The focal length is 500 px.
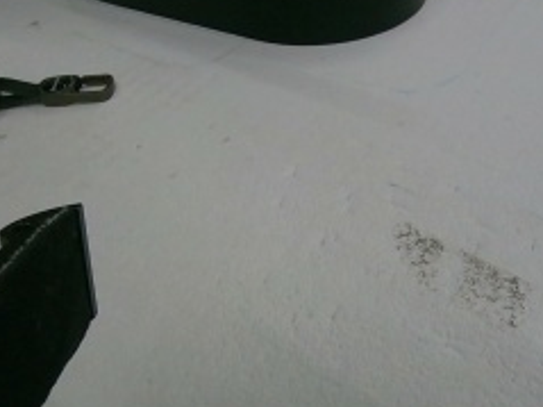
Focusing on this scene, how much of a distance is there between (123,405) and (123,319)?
1.26 inches

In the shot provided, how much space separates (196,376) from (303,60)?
19.7 centimetres

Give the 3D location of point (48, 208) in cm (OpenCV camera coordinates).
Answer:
(-10.0, 0.2, 22.1)

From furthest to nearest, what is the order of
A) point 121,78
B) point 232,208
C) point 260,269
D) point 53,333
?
point 121,78, point 232,208, point 260,269, point 53,333

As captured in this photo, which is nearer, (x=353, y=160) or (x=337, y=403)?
(x=337, y=403)

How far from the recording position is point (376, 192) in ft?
0.688

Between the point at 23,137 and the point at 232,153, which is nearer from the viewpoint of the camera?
the point at 232,153

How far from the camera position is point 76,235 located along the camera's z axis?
0.282 ft

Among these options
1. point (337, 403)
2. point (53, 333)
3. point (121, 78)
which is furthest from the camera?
point (121, 78)

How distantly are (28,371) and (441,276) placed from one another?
0.470ft

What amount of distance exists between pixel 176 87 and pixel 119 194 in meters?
0.088

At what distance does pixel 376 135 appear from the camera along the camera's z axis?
0.237 metres

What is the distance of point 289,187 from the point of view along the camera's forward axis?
0.217m

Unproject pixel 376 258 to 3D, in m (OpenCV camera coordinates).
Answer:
(0.039, 0.020, 0.186)

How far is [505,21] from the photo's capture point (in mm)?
301

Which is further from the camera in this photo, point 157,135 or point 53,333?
point 157,135

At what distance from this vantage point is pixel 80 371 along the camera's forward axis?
16.4 cm

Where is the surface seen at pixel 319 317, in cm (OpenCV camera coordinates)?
(1.6, 3.9, 17.0)

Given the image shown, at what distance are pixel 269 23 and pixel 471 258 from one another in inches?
7.59

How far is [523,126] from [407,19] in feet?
0.390

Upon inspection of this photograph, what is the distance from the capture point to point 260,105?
0.864 ft

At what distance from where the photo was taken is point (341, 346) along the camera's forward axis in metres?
0.162

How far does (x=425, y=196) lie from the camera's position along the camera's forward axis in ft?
0.672
